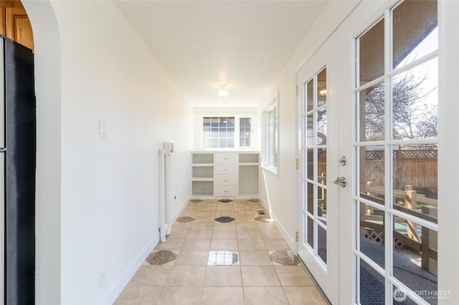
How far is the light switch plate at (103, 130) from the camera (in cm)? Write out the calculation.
Opposite edges: (102, 119), (103, 138)
Actual span ≈ 12.8 cm
Span in the image = √((103 - 102)² + (138 - 119)²) = 19 px
Focal length ≈ 220 px
Distance from the camera = focal length × actual span / span in the image = 220 × 12.8 / 19 = 148.2 cm
